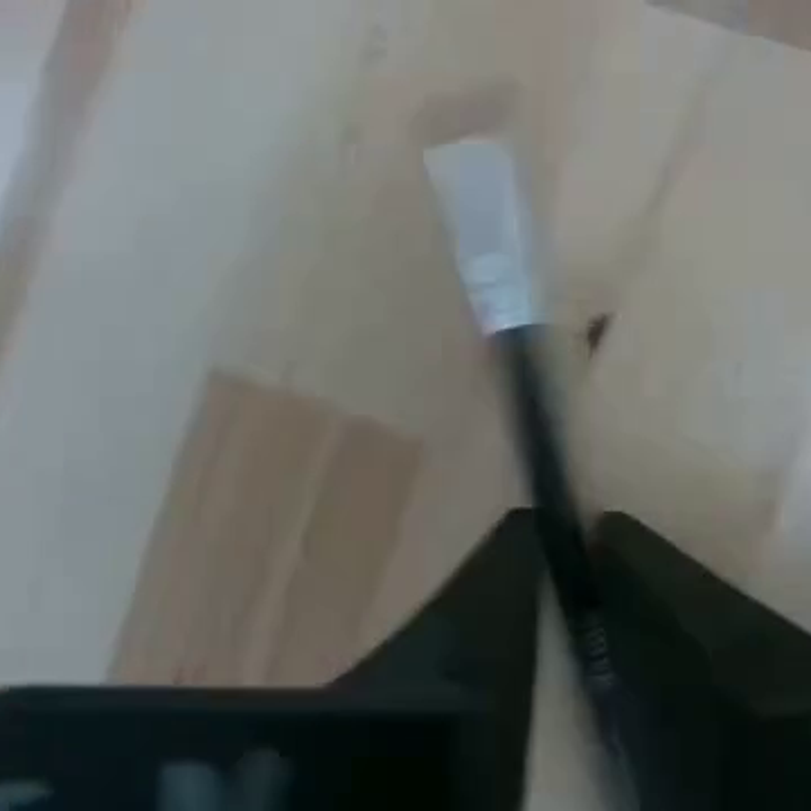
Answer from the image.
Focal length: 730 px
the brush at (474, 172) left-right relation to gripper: Left
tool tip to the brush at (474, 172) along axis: 5 millimetres
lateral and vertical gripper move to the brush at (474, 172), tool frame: Left: 14 millimetres, then up: 51 millimetres
